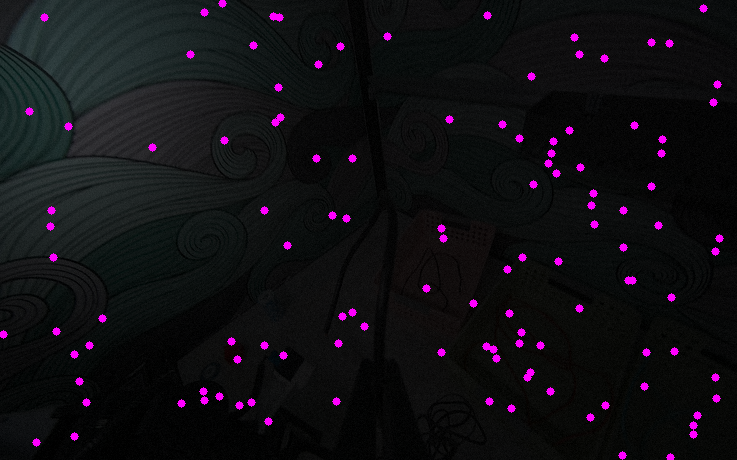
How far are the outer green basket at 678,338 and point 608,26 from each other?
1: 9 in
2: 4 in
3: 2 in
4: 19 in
4
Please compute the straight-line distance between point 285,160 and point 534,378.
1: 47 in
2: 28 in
2
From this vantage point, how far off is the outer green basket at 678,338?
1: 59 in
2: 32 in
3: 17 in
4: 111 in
3
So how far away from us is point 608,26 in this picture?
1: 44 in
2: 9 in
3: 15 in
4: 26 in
3
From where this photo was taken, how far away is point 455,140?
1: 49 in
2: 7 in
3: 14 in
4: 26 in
4
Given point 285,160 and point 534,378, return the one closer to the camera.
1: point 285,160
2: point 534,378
2
